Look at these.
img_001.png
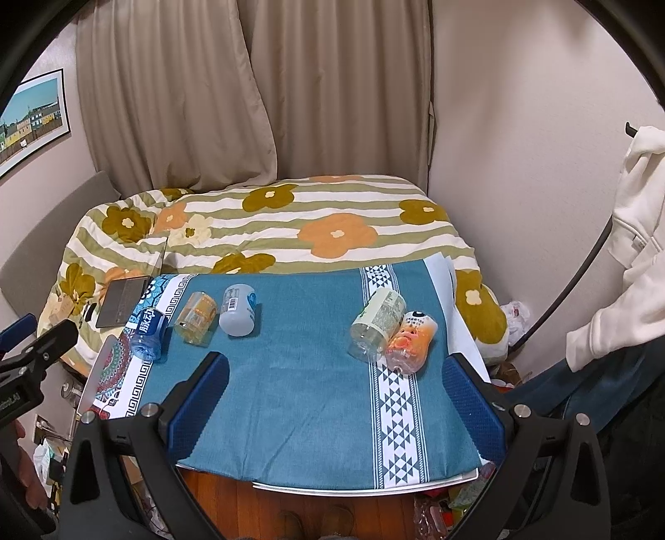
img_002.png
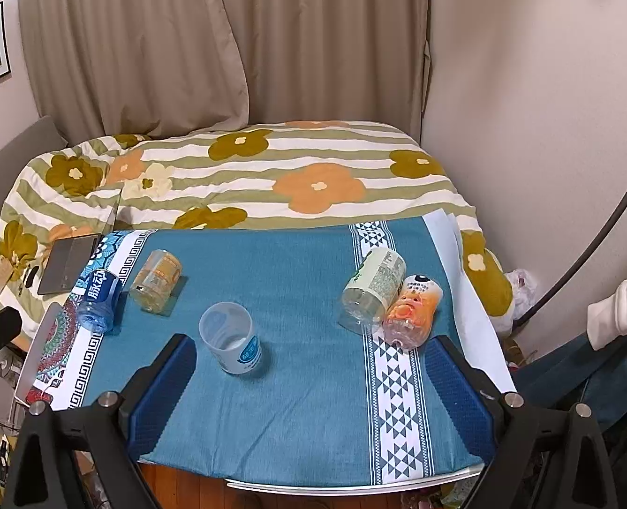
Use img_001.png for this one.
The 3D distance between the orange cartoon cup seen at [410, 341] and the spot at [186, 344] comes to thirty-eight centimetres.
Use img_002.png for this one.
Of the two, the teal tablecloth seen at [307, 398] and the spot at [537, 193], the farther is the spot at [537, 193].
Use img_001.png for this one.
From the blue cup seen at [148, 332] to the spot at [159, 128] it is one hundred forty-two centimetres.
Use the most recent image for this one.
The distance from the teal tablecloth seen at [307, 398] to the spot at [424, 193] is seventy-three centimetres.
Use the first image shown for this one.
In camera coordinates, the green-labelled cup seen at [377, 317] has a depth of thirty-six centimetres.
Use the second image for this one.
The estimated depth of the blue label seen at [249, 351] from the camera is twenty-nine centimetres.
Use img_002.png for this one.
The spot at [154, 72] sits one hundred six centimetres from the camera.
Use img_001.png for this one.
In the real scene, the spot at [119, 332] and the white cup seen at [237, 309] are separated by sixty-three centimetres, point to point.
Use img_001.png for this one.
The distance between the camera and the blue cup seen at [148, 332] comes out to thirty-five centimetres.
